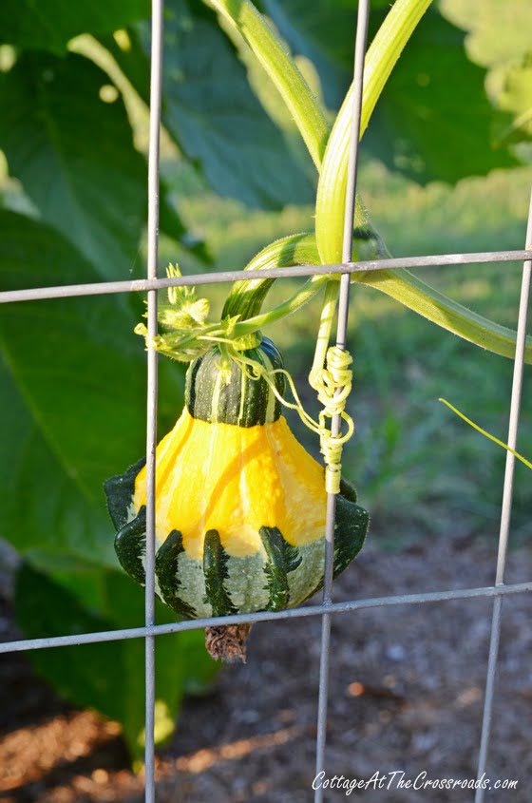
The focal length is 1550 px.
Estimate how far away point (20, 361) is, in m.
0.682
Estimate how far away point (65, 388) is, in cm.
68.3
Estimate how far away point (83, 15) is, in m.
0.617
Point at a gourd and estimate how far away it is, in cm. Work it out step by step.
Location: (233, 499)
Edge pixels: (219, 347), (238, 611)
Size in pixels = √((238 - 219)² + (611 - 347)²) = 265 px
Actual size ≈ 8.0 cm
Distance from the camera = focal length · actual size / size in pixels = 1550 · 8.0 / 265 = 46.8 cm
